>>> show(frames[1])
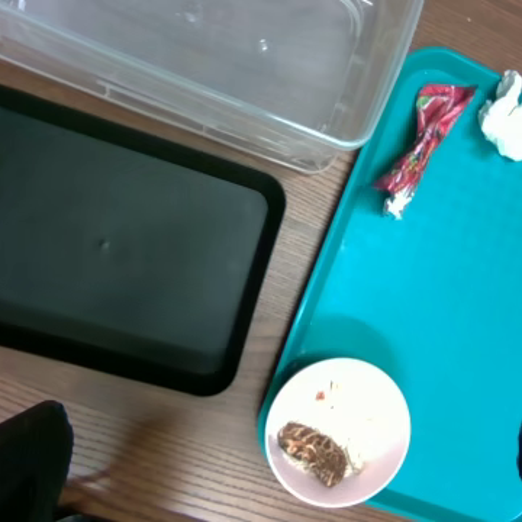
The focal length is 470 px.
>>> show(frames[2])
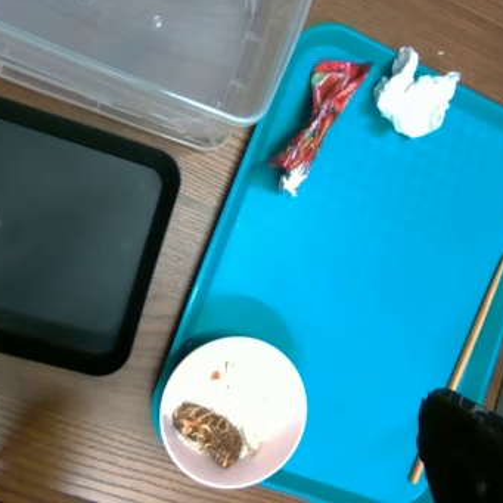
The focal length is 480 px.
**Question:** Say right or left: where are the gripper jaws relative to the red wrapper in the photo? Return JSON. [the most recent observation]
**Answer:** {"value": "left"}

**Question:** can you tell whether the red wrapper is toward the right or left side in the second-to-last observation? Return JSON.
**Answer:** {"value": "right"}

